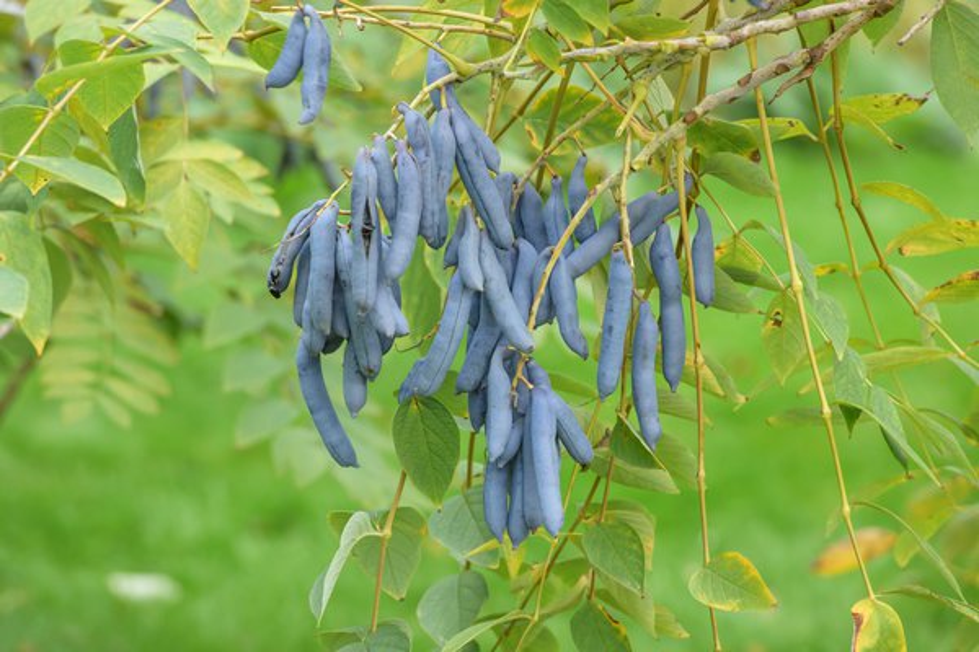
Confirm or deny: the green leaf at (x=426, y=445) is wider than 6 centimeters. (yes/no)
No.

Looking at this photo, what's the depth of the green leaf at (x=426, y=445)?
About 117.7 centimeters.

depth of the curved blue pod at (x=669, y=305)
Close to 113.9 centimeters.

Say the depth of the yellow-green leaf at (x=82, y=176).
116.6 centimeters or so.

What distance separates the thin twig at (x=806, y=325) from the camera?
I'd estimate 115.1 centimeters.

